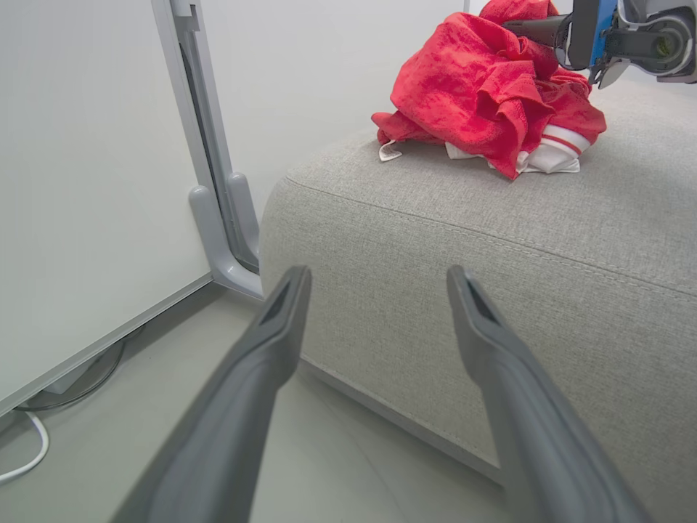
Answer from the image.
**Question:** Find the real distance, not the image one, between the grey metal post at (x=215, y=181) and the seat at (x=579, y=240). Report lengths in centimeters.
**Answer:** 60.7

**Question:** Report the depth value at the pale wall panel at (x=33, y=181). Report lengths in centimeters.
**Answer:** 45.2

**Question:** What distance is the point at (x=58, y=99) from the camera at? Report lengths in centimeters.
**Answer:** 44.4

**Question:** From this vantage point, how far off is the red clothing at (x=491, y=87)? Report lengths in centimeters.
**Answer:** 27.8

**Question:** depth from camera for the grey metal post at (x=215, y=181)
Report lengths in centimeters.
**Answer:** 66.8

